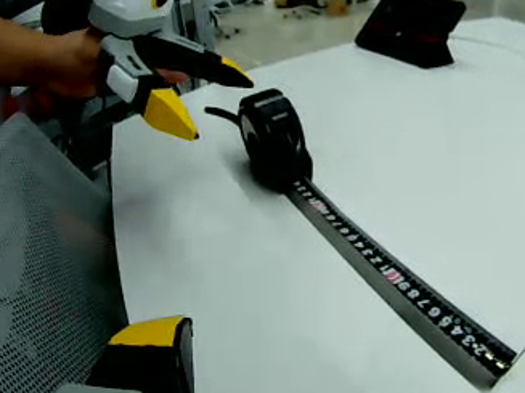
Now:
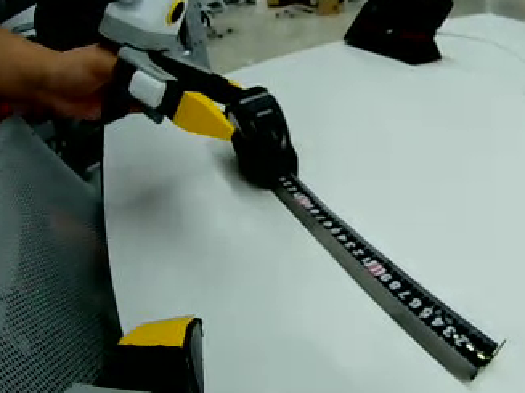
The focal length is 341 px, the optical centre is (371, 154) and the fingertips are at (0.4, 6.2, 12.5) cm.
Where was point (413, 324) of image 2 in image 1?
[432, 333]
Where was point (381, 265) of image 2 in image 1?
[399, 273]
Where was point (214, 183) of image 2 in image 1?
[226, 186]
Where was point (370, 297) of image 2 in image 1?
[388, 305]
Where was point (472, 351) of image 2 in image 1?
[491, 360]
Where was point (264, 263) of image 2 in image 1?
[277, 269]
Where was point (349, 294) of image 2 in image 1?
[365, 301]
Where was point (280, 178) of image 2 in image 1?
[294, 183]
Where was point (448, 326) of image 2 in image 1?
[468, 335]
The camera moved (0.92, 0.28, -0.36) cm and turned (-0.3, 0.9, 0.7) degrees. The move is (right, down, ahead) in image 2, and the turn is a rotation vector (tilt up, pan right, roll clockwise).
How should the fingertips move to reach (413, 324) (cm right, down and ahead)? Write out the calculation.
Match in image 1: (432, 333)
Lens distortion: too large to triangulate
Depth by eye ≈ 19.3 cm
Right of the camera ≈ 2.6 cm
Down from the camera ≈ 10.6 cm
Offset = (right, down, depth) − fingertips = (2.6, 10.6, 19.3) − (0.4, 6.2, 12.5) = (2.2, 4.4, 6.8) cm
If I closed now, would that point be between the fingertips? no
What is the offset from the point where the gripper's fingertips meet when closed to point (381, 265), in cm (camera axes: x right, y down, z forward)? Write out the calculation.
Match in image 1: (399, 273)
Lens distortion: small
Without the rotation = (399, 273) rotated by (0.3, -0.9, -0.7) degrees = (395, 271)
Disparity in x = 395 − 381 = 14 px
Pixels from centre = 395 − 371 = 24 px
Depth = (focal length × move right − pixels from centre × move ahead) / disparity = (341 × 0.92 − 24 × (-0.36)) / 14 = (313.72 − (-8.64)) / 14 = 322.36 / 14 = 23.0 cm
Right of the camera ≈ 0.7 cm
Down from the camera ≈ 7.8 cm
Offset = (right, down, depth) − fingertips = (0.7, 7.8, 23.0) − (0.4, 6.2, 12.5) = (0.3, 1.6, 10.5) cm
If I closed now, would that point be between the fingertips? no
